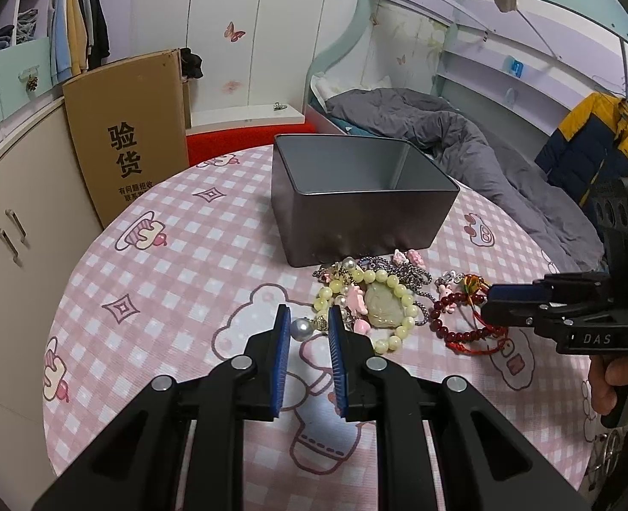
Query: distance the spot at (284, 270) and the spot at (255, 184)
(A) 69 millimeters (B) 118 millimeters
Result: (B) 118 millimeters
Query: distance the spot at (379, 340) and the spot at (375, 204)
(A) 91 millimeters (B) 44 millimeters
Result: (A) 91 millimeters
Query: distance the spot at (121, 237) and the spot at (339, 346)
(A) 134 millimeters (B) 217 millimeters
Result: (B) 217 millimeters
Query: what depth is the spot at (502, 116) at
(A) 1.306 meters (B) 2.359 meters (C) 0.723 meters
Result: (A) 1.306 meters
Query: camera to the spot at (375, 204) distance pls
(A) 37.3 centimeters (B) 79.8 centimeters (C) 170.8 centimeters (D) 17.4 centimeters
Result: (D) 17.4 centimeters
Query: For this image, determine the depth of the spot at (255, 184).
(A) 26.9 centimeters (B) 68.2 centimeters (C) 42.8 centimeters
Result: (A) 26.9 centimeters
